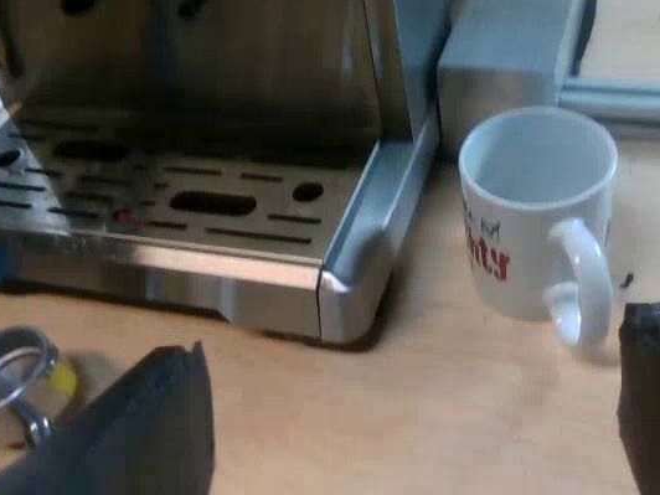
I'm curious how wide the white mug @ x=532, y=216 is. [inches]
I'd put it at 3.0 in.
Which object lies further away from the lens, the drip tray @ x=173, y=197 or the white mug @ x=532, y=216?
The drip tray.
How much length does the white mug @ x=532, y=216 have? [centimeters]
That's around 12.1 cm.
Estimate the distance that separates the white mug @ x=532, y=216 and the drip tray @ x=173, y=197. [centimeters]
The distance is about 22.6 cm.
